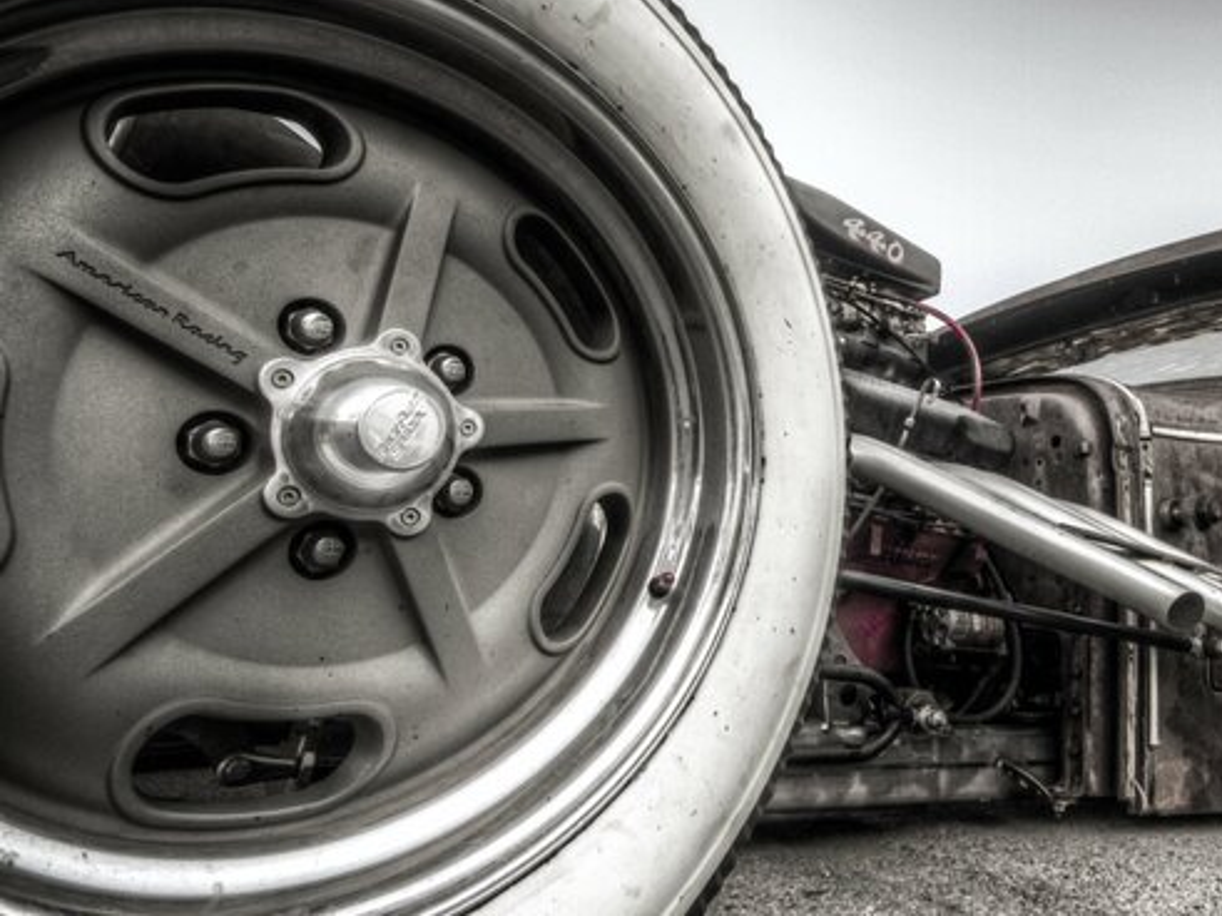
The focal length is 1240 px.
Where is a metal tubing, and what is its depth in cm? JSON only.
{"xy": [1026, 533], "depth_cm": 164.1}
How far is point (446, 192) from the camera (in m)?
1.236
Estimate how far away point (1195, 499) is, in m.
2.025
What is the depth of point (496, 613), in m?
1.266
